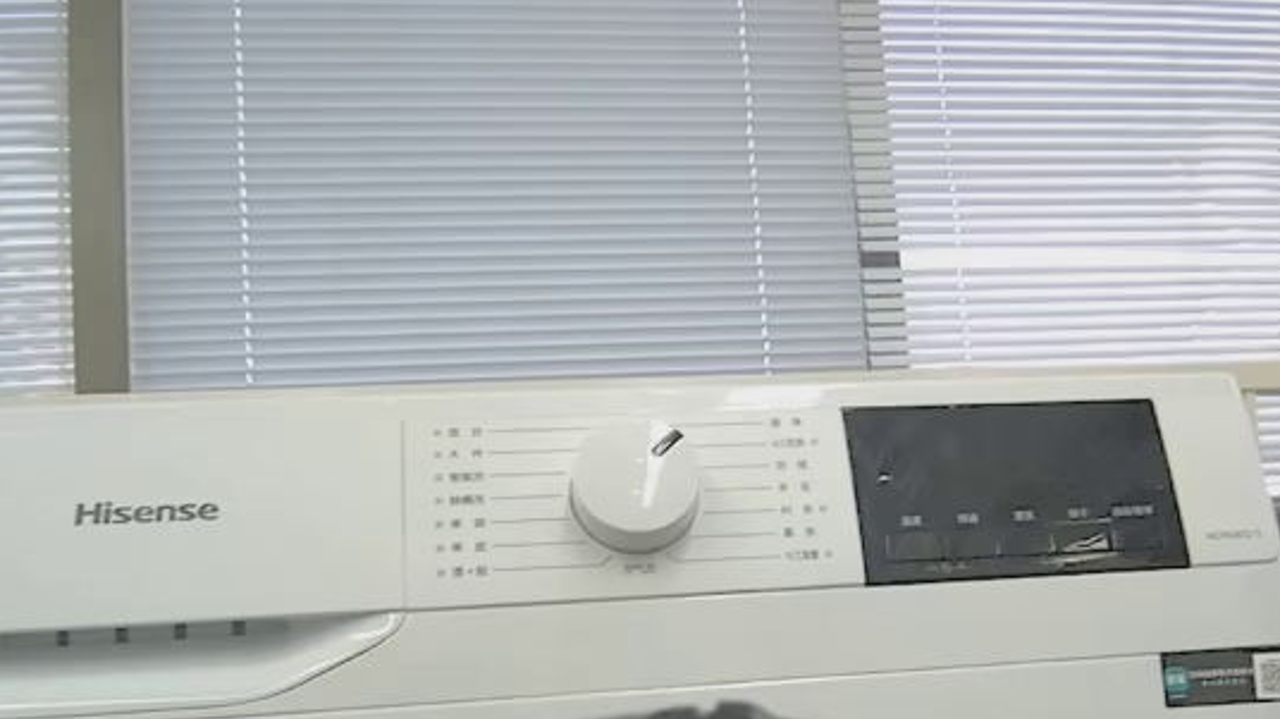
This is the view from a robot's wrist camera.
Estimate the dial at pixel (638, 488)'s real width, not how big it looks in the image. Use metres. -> 0.054
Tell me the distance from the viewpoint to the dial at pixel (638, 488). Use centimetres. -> 47.9
